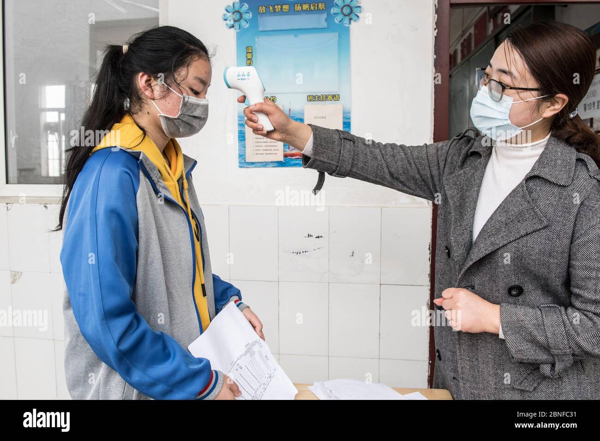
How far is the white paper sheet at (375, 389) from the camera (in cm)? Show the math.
Opposite edges: (311, 392), (420, 392)
Physical span ≈ 30.8 cm
Span in the image = 420 − 311 = 109 px
Focal length ≈ 420 px
Distance = focal length × physical span / span in the image = 420 × 30.8 / 109 = 118.7 cm
